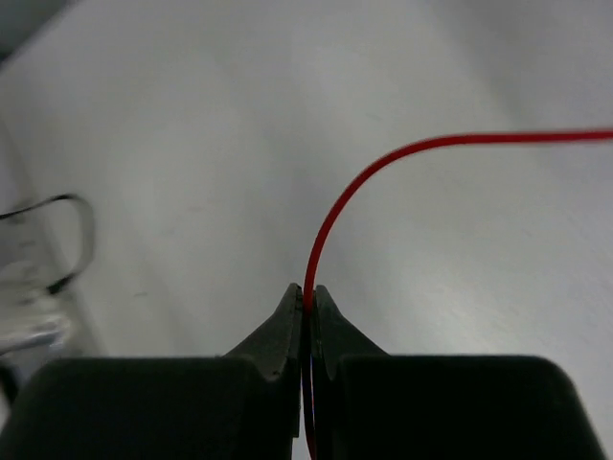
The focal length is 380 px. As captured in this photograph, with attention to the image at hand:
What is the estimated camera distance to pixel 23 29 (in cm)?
39.7

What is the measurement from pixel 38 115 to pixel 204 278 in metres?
0.251

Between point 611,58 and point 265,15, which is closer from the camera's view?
point 611,58

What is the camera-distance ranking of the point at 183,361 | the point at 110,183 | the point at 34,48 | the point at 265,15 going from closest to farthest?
the point at 183,361 → the point at 265,15 → the point at 110,183 → the point at 34,48

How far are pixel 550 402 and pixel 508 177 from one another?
28.3 centimetres

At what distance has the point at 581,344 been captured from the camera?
0.849 ft

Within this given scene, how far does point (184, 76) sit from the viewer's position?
34.4 cm

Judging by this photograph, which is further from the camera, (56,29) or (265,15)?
(56,29)

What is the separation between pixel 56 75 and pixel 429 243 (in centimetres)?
39.9

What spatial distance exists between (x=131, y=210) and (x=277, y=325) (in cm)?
30.2

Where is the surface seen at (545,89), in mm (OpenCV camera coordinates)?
(176, -107, 271)

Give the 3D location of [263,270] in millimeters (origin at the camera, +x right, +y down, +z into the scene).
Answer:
(-36, 30, 318)

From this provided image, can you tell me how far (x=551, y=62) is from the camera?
27.0cm

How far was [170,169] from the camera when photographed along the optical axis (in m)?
0.343

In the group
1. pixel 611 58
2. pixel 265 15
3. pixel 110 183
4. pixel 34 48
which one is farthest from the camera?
pixel 34 48

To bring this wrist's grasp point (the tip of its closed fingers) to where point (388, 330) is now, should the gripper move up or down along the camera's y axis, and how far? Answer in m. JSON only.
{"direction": "down", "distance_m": 0.051}

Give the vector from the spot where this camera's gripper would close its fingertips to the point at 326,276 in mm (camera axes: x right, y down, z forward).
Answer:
(18, 10, 157)

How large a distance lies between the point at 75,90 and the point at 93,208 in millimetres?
123

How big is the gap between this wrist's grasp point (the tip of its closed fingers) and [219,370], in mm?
117

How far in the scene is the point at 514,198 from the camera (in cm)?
27.3

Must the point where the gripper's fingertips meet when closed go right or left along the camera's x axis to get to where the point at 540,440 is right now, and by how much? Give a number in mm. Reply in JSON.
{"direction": "right", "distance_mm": 20}

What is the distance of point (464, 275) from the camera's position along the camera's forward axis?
11.01 inches

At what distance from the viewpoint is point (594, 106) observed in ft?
0.861

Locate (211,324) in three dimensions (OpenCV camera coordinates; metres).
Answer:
(-0.084, 0.078, 0.327)

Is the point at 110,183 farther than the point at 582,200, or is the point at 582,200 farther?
the point at 110,183

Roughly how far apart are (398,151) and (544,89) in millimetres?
113

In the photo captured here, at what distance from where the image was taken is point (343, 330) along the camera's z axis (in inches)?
3.69
